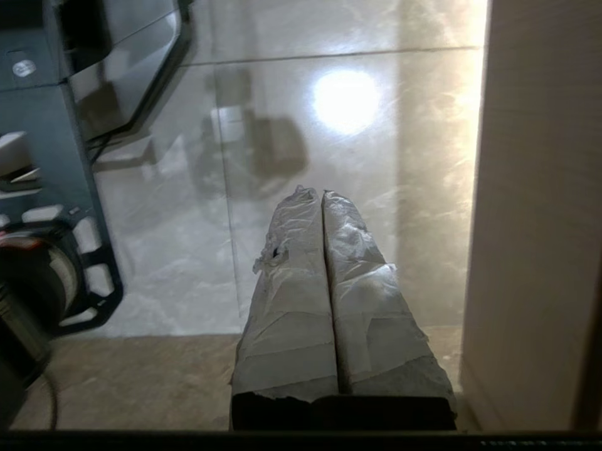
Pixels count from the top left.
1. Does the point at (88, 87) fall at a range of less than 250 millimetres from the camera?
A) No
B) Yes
A) No
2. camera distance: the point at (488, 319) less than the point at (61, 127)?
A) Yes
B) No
B) No
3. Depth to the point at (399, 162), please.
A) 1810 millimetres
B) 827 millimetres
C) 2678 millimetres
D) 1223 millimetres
B) 827 millimetres
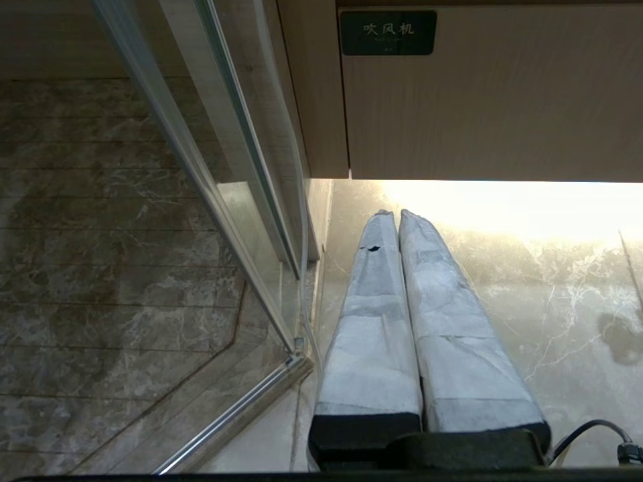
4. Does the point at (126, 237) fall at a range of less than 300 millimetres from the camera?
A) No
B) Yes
A) No
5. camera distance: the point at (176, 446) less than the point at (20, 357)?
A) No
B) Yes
B) Yes
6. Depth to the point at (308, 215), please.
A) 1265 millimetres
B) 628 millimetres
B) 628 millimetres
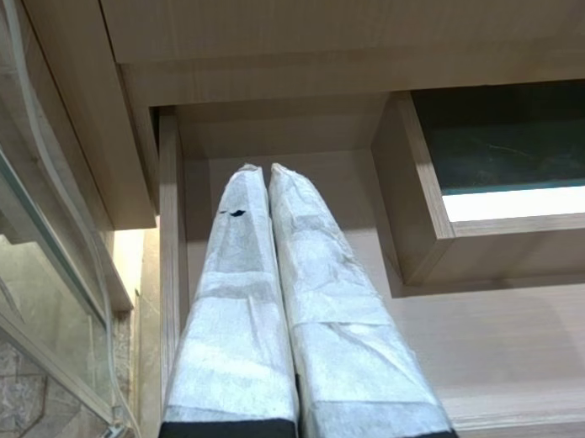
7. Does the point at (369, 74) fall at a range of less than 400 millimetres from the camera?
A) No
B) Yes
A) No
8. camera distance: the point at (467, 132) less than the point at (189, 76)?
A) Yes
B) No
B) No
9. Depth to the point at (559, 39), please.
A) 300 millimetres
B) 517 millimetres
B) 517 millimetres
